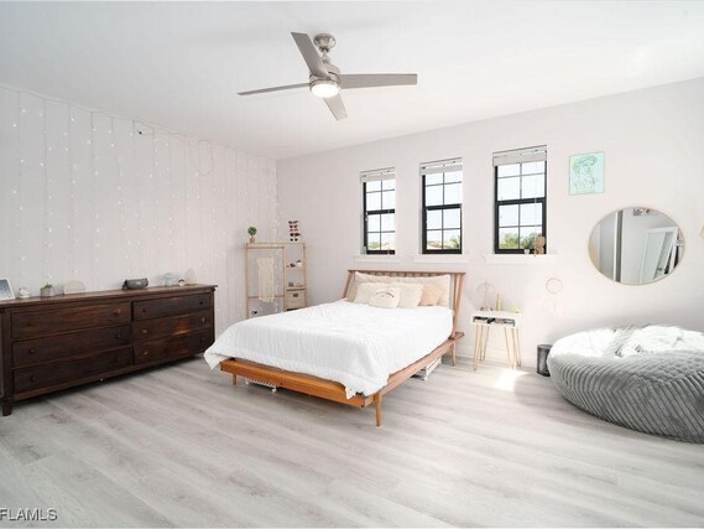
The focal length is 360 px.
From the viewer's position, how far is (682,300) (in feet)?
10.8

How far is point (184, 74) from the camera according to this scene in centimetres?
322

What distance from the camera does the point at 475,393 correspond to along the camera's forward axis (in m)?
3.33

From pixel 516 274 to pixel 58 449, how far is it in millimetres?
4422

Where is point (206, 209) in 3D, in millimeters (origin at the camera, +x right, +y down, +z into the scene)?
(-2067, -777, 5173)

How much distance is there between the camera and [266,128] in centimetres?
460

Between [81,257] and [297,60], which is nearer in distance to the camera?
[297,60]

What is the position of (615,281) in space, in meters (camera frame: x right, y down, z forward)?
(2.75, 0.18, 3.61)

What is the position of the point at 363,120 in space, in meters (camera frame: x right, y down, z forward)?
(0.14, -1.74, 4.33)

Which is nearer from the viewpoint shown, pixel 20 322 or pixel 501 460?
pixel 501 460

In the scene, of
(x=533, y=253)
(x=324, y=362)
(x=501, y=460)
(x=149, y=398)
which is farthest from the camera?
(x=533, y=253)

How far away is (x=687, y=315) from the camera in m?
3.28

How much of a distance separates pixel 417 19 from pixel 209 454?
3.25m

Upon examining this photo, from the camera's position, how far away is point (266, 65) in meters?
3.05

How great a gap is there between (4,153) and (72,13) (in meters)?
1.85

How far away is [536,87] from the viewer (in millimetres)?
3394

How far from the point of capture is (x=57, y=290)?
3803 mm

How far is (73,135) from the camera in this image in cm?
390

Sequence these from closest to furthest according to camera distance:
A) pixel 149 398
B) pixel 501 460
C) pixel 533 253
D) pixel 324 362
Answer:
pixel 501 460, pixel 324 362, pixel 149 398, pixel 533 253

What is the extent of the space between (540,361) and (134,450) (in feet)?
12.3

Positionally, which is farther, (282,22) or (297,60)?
(297,60)

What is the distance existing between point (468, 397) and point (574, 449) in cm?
101

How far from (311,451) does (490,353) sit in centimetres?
270
